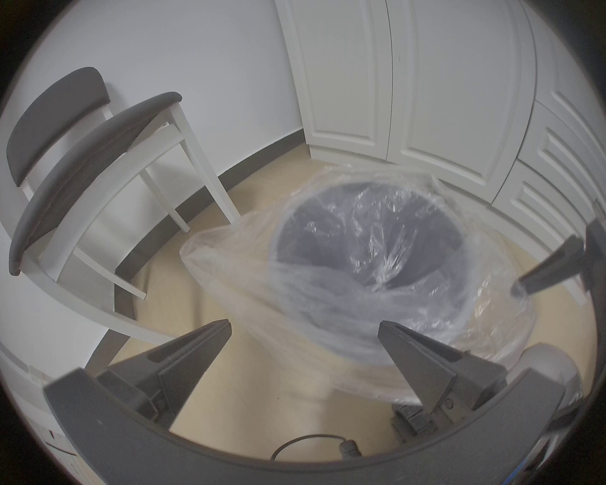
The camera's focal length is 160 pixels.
Given the surface at column 161, row 278 and the surface at column 299, row 381, return the one farther from the camera. the surface at column 161, row 278
Given the surface at column 213, row 160 and the surface at column 392, row 134, return the one farther from the camera. the surface at column 213, row 160
Given the surface at column 375, row 137 and the surface at column 157, row 241, return the one farther from the camera. the surface at column 157, row 241
At what distance from the camera does the surface at column 200, row 118 appear? 49.5 cm
Between the surface at column 299, row 381 and the surface at column 161, row 278, how far is it? 58.9 cm
